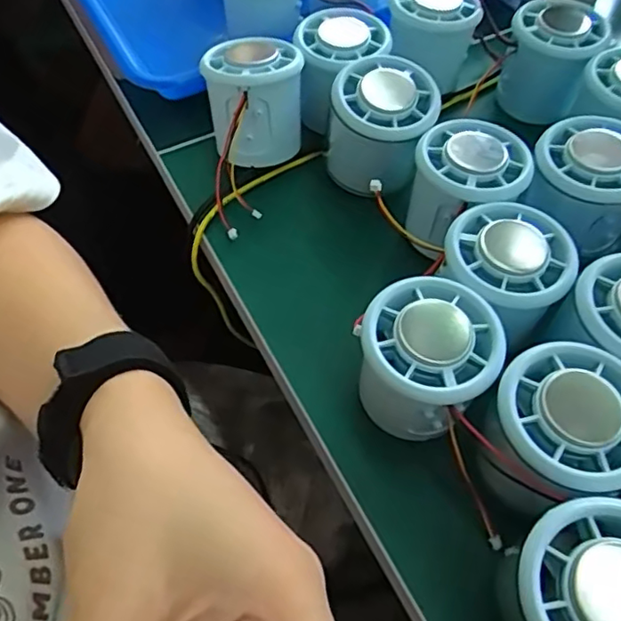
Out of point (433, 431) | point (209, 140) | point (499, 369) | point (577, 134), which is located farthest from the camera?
point (209, 140)

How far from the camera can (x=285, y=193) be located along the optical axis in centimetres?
35.3

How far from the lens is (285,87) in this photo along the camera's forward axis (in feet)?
1.055

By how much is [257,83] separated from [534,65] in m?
0.175

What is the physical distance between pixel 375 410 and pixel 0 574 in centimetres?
17.6

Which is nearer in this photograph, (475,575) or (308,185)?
(475,575)

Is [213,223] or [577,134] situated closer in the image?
[577,134]

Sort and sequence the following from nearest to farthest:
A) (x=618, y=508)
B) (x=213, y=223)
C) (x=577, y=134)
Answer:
(x=618, y=508) < (x=577, y=134) < (x=213, y=223)

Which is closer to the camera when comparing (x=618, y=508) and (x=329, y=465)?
(x=618, y=508)

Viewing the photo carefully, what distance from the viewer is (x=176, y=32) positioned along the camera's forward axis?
0.413 meters

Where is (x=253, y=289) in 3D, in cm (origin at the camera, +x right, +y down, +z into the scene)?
(-3.0, -1.1, 31.4)

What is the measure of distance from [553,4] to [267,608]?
367mm

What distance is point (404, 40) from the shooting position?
1.227 ft

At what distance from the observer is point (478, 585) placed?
9.81 inches

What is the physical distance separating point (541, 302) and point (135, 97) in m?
0.289

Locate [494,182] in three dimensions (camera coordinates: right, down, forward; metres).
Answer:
(0.086, -0.060, 0.284)

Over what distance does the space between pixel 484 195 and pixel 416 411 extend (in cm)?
10.6

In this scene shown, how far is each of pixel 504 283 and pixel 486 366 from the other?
0.044 metres

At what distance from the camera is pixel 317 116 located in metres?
0.370

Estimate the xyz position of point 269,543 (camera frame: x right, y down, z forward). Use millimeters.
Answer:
(-11, 64, 169)

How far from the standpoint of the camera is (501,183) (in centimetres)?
28.4

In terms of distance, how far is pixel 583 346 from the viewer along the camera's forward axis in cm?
23.8

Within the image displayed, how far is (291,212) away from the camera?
1.135 feet
